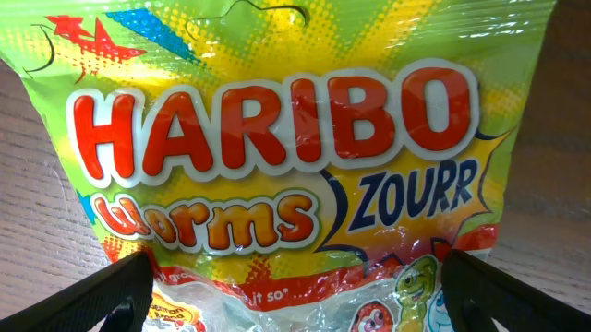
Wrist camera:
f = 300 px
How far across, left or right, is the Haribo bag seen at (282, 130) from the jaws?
Left by 0.2 centimeters.
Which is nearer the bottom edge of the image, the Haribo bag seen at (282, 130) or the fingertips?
The fingertips.
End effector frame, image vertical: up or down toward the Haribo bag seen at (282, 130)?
Up.
